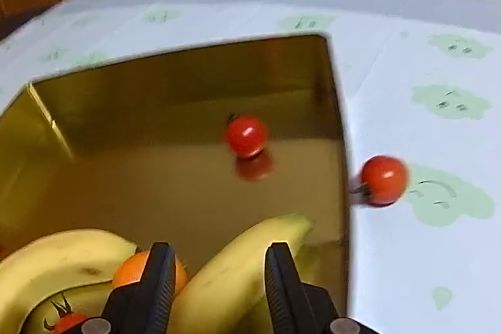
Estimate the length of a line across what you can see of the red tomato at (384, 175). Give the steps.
Actual size ≈ 2.9 cm
Opposite edges: (384, 155), (384, 206)
Size in pixels = 206 − 155 = 51 px
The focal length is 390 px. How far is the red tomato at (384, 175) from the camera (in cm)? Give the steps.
Depth = focal length × actual size ÷ size in pixels = 390 × 2.9 ÷ 51 = 22.2 cm
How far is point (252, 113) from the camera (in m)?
0.301
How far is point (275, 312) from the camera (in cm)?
9.6
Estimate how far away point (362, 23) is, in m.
0.382
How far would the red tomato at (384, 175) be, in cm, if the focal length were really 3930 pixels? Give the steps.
Depth = focal length × actual size ÷ size in pixels = 3930 × 2.9 ÷ 51 = 223.5 cm
